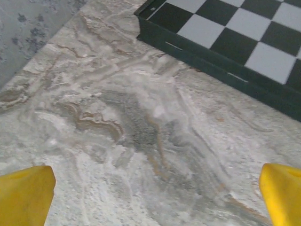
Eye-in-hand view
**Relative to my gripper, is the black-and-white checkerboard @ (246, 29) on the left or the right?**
Right

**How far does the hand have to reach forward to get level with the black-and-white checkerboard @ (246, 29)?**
6.9 in

